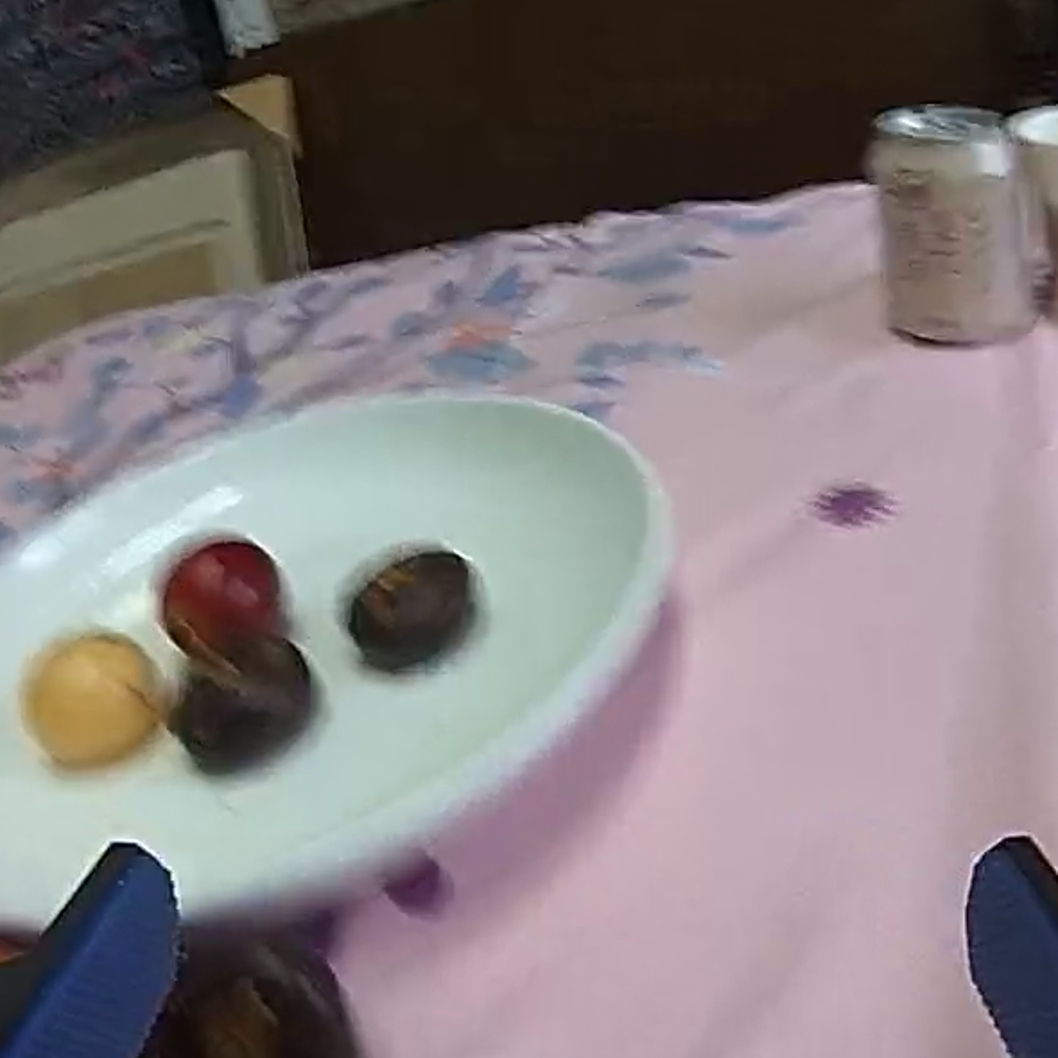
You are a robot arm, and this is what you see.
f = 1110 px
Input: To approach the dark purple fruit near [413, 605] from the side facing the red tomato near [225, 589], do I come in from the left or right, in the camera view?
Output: Left.
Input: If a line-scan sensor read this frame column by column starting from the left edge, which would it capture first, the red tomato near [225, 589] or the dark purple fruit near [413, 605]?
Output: The red tomato.
